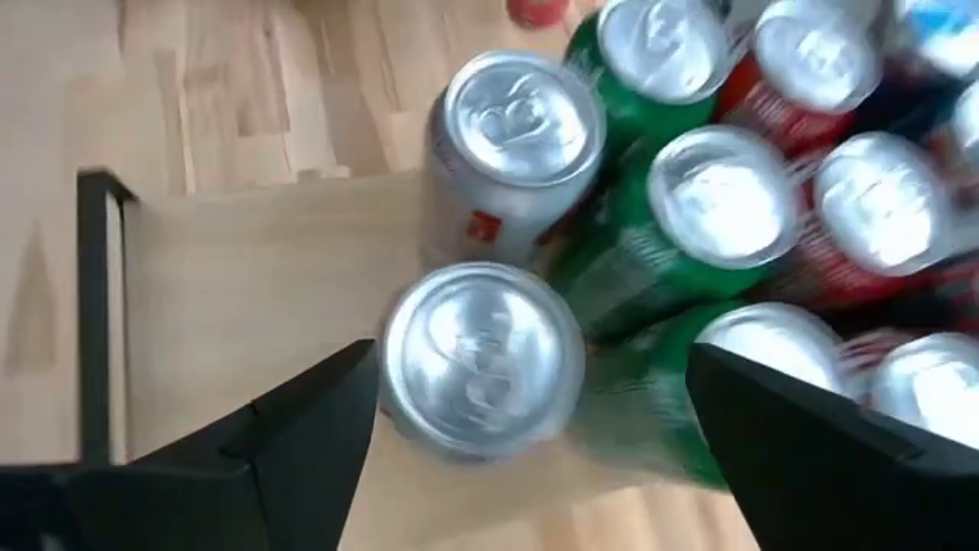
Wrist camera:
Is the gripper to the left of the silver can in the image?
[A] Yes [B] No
B
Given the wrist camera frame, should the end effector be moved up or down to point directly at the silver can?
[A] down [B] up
A
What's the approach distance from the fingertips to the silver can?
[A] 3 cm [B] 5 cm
A
